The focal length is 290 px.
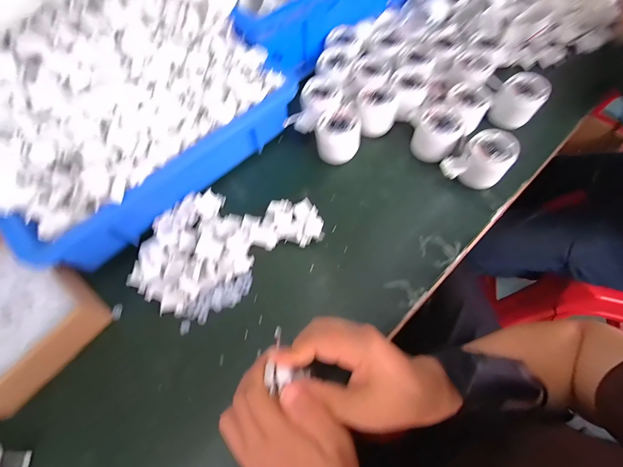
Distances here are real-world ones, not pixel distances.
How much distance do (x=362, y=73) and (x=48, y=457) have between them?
0.601 meters

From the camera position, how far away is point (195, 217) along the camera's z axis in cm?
39.5

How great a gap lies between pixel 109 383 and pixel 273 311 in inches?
7.62

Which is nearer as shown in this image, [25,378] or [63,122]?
[25,378]

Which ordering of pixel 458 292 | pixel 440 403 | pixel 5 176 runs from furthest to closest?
pixel 458 292 → pixel 5 176 → pixel 440 403

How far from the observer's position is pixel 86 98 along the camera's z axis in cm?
33.6

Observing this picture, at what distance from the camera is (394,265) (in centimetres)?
36.9

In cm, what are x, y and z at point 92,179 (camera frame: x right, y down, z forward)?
(-23.8, -5.9, 32.1)

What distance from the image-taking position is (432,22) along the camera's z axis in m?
0.539

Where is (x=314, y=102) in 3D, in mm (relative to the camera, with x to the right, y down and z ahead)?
(4, -192, 433)

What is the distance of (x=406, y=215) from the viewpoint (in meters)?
0.394

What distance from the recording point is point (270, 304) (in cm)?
35.6

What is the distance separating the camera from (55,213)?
329 mm

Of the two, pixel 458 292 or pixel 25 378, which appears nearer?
pixel 25 378

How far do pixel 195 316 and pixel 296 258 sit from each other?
13.7cm

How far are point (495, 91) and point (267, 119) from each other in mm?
335

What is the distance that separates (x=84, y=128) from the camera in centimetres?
32.1

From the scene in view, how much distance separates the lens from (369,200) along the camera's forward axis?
407 millimetres

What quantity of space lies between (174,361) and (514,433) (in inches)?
14.59

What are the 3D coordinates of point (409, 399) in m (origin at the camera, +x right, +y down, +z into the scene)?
(0.077, 0.131, 0.232)

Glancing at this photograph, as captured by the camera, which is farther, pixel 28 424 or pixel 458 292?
pixel 458 292

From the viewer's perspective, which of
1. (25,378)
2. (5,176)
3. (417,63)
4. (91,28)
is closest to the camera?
(25,378)

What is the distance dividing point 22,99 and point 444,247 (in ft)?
1.671
